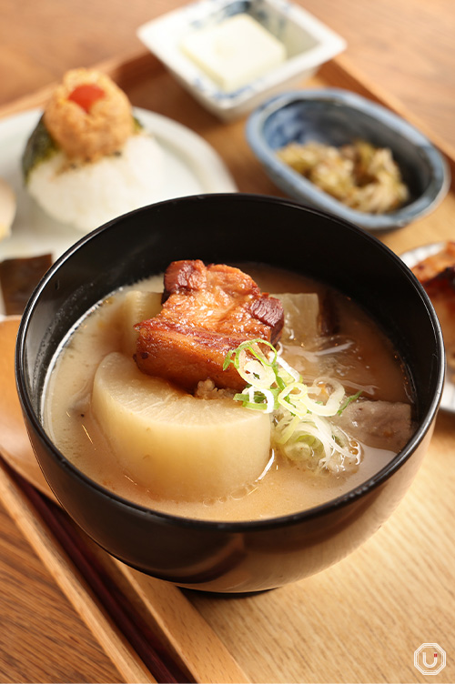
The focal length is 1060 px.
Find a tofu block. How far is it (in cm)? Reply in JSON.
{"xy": [234, 51], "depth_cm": 52.3}
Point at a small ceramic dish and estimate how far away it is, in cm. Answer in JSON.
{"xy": [338, 132], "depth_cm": 51.3}
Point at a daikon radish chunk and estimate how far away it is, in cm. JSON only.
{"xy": [177, 434], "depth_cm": 29.6}
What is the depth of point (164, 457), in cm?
29.9
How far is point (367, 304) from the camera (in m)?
0.361
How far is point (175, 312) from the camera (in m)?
0.327
